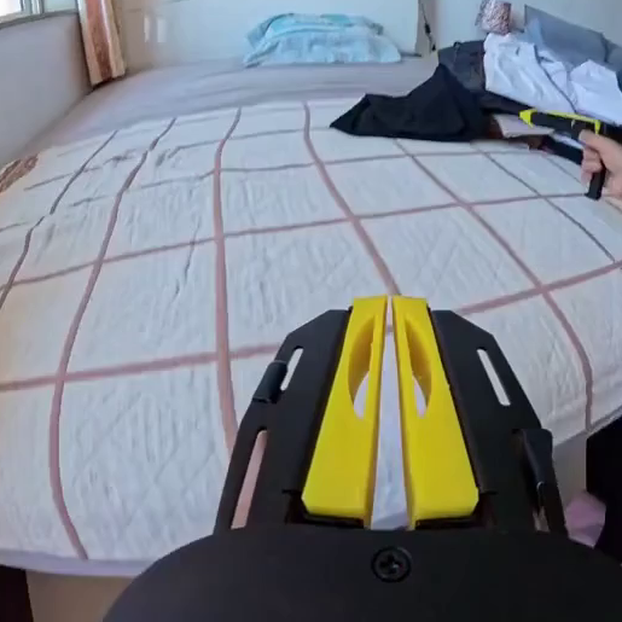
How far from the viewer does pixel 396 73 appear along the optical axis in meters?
1.199

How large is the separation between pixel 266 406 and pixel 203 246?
383mm

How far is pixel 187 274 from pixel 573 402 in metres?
0.458

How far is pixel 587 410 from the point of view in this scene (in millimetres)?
283

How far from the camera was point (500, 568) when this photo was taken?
4.0cm

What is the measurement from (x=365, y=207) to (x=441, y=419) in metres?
0.438

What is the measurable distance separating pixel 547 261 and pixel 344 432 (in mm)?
442

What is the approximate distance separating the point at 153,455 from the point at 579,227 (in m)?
0.650

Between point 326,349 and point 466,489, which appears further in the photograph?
point 326,349

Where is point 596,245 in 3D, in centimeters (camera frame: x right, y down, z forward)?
(44.0, -10.4, 40.0)

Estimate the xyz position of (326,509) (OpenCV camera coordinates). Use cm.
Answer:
(0.2, 4.0, 6.2)

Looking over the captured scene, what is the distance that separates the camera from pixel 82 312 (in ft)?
1.202

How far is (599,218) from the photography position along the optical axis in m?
0.453

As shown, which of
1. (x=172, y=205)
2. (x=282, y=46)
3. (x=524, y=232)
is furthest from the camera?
(x=282, y=46)

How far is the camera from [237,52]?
1612 mm

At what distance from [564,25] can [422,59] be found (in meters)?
1.357

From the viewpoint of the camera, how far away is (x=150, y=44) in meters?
1.512

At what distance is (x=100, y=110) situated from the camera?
105.7cm

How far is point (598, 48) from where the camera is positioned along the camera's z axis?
1.496 meters

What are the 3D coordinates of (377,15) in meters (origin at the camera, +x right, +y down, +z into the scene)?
(0.311, -1.785, 1.552)

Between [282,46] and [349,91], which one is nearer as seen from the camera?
[349,91]

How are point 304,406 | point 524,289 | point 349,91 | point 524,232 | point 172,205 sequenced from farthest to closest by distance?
1. point 349,91
2. point 172,205
3. point 524,232
4. point 524,289
5. point 304,406
